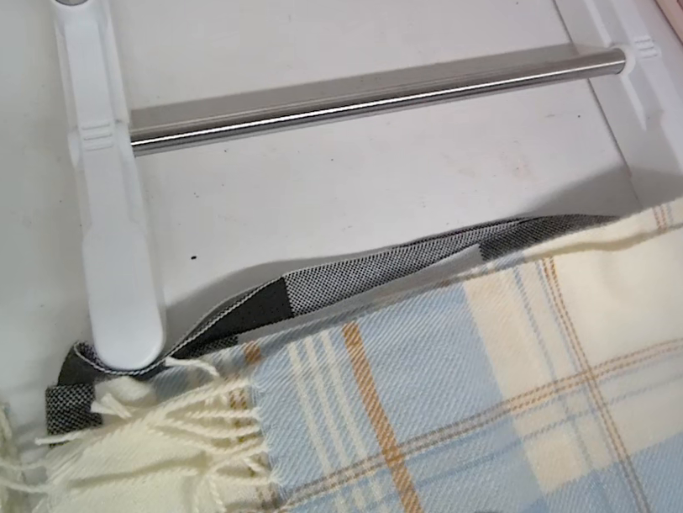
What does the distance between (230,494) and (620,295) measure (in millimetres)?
245

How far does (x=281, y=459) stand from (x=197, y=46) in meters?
0.250

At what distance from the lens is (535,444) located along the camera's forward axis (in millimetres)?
315

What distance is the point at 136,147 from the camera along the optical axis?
0.310 m

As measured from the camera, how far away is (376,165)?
0.373m

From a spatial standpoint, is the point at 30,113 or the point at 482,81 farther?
the point at 482,81

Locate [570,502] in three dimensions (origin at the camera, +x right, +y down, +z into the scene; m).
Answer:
(0.123, 0.123, 0.312)

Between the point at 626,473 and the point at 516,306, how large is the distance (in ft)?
0.340

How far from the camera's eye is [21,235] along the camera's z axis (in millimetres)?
315

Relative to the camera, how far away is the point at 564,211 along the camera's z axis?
0.394m

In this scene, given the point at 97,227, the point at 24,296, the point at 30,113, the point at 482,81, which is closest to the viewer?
the point at 97,227

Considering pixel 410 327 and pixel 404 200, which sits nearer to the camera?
pixel 410 327

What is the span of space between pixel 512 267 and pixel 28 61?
31.9 centimetres

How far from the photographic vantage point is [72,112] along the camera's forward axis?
0.300 m

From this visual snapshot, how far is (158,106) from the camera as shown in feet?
1.161

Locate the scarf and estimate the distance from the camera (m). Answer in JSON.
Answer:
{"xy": [544, 423], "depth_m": 0.320}

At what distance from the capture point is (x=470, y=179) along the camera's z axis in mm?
385

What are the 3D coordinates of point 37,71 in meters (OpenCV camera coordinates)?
(-0.188, -0.108, 0.341)
